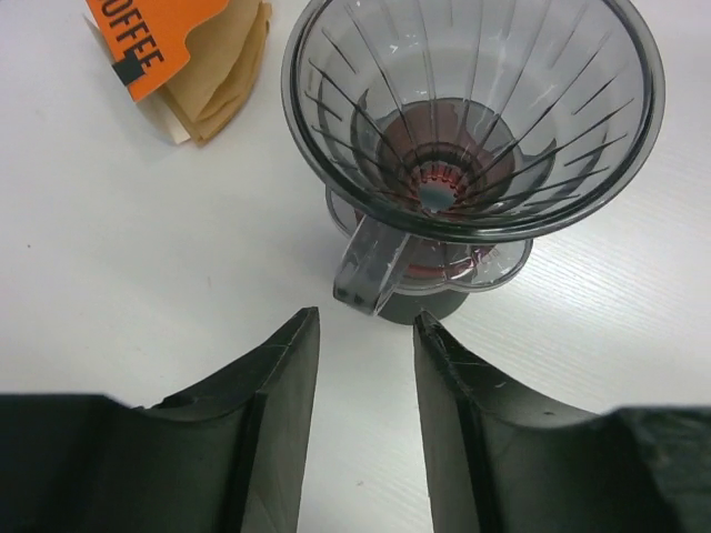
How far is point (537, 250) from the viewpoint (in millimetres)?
320

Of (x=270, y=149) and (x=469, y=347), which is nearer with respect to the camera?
(x=469, y=347)

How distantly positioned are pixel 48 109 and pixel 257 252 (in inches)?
9.20

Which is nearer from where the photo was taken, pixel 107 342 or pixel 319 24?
pixel 319 24

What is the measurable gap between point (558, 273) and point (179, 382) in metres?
0.285

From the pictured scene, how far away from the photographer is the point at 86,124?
367mm

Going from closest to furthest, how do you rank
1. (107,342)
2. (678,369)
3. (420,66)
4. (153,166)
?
(420,66) → (678,369) → (107,342) → (153,166)

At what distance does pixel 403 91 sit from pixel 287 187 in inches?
7.43

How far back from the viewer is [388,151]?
173 mm

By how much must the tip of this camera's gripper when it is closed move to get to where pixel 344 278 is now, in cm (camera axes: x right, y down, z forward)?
(-0.6, -1.6, -2.2)

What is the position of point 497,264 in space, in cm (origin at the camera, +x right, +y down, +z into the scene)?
(5.8, -0.1, 18.4)

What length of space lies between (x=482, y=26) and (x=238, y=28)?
25.4 centimetres

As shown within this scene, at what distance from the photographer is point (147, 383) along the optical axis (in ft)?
1.019

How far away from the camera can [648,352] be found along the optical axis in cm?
29.9

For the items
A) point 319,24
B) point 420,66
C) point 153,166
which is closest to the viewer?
point 319,24

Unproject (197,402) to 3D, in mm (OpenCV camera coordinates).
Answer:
(-28, 23, 72)

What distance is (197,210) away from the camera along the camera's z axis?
34.2 cm

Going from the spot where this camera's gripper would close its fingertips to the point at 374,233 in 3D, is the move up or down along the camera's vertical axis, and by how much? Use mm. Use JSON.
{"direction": "up", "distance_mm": 29}

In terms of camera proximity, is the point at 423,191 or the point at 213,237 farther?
the point at 213,237

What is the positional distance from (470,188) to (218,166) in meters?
0.241

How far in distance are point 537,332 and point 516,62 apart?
0.671ft

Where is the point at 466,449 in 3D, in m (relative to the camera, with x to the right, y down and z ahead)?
(0.017, 0.030, 0.070)

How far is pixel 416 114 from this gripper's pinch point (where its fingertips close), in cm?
8.8

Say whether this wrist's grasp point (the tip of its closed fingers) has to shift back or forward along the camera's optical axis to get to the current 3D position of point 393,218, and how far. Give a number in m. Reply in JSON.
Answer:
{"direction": "back", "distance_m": 0.037}

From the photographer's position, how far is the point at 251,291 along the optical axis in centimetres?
32.4

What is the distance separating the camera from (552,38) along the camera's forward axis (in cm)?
14.2

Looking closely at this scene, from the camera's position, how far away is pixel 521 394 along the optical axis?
79 mm
